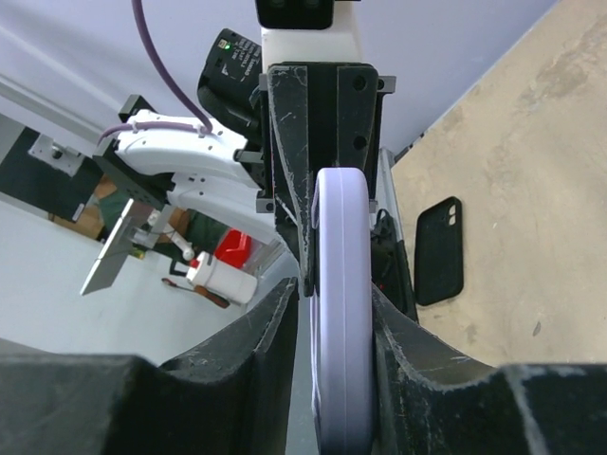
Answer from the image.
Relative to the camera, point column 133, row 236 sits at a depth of 131.3cm.
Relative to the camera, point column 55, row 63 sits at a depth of 87.2cm.
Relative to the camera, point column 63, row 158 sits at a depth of 118.5cm.
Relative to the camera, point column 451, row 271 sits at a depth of 50.8cm.
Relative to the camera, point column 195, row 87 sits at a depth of 81.4cm.
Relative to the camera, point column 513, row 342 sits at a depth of 39.4cm.
